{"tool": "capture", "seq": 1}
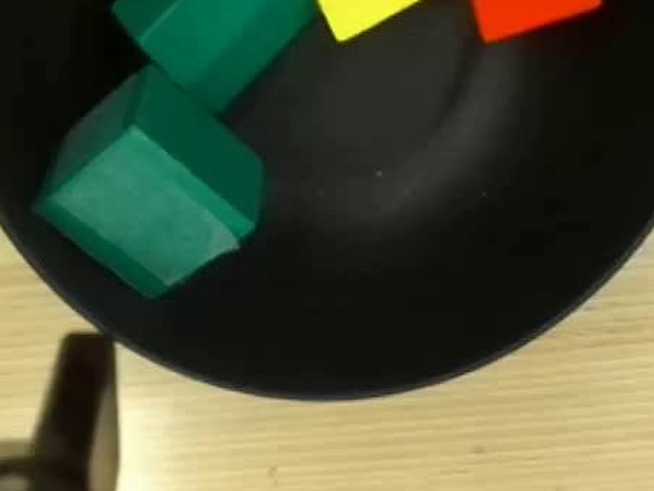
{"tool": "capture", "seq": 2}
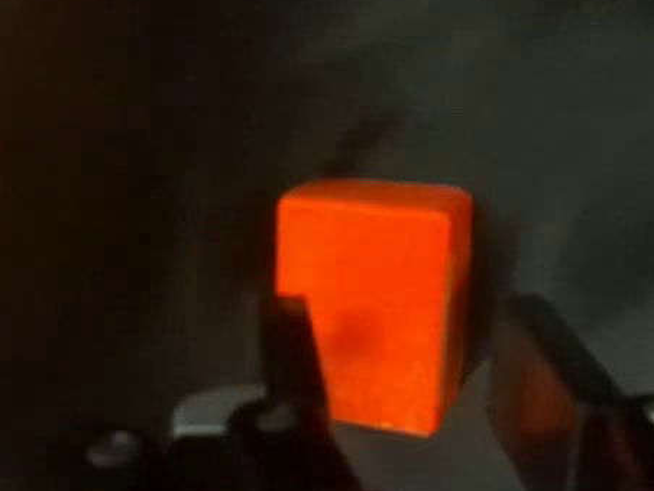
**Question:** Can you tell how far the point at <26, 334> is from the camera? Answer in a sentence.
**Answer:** From where the picture was taken, the point at <26, 334> is about 0.160 m away.

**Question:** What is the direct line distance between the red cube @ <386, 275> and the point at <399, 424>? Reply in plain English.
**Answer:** Straight-line distance, the red cube @ <386, 275> to the point at <399, 424>: 0.027 m.

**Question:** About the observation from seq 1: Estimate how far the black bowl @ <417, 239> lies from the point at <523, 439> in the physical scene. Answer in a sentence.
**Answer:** distance from the point at <523, 439> to the black bowl @ <417, 239> is roughly 0.081 m

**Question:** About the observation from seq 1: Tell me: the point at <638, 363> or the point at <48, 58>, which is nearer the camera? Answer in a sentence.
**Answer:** Of the point at <638, 363> and the point at <48, 58>, the shallower in depth is the point at <48, 58>.

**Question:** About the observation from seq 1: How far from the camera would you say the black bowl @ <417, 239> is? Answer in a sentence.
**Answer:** The range from the camera to the black bowl @ <417, 239> is 0.298 m.

